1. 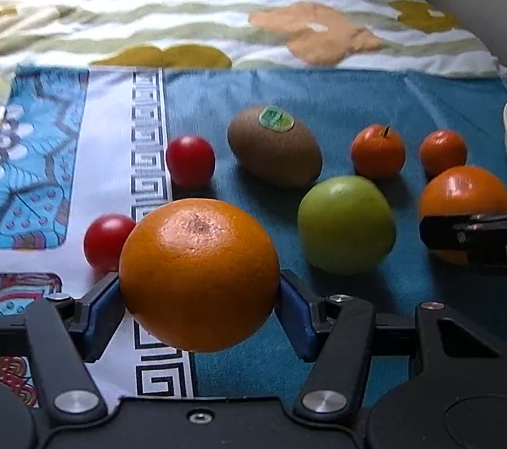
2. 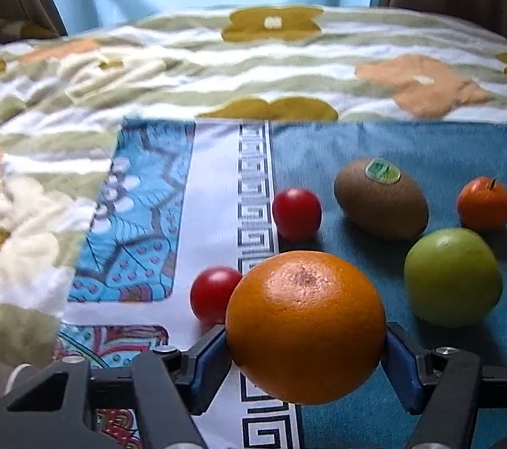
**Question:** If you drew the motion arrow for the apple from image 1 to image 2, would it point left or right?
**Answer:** right

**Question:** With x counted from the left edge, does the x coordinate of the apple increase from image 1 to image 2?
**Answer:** yes

